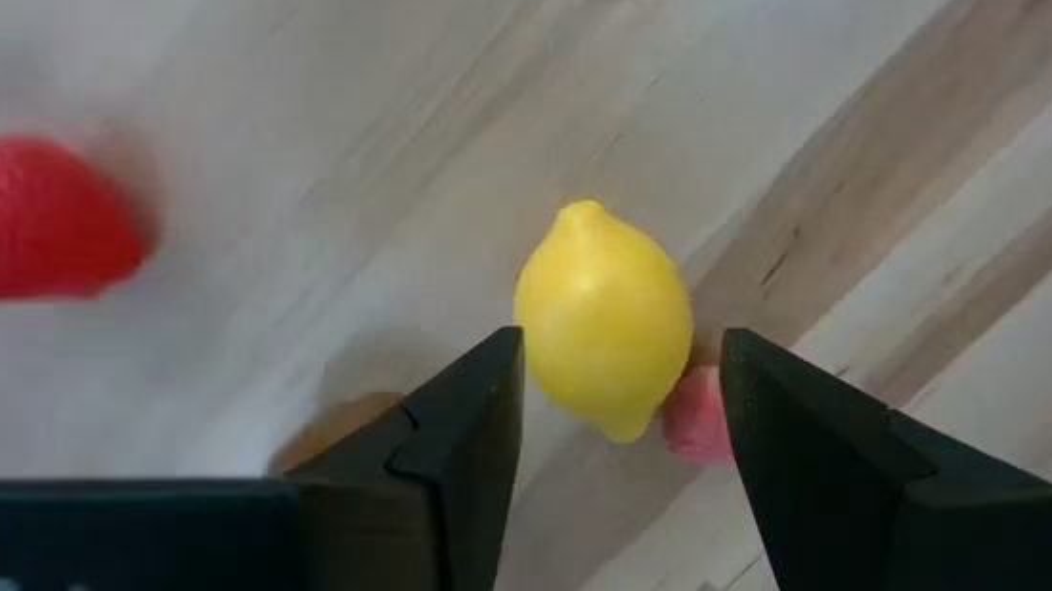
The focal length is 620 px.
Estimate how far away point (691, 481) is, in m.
0.194
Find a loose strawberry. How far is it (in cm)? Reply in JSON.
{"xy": [39, 217], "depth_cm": 13.4}
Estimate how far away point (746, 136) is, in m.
0.165
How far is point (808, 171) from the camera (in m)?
0.170
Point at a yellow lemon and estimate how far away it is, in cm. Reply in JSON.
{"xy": [603, 318], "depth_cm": 13.7}
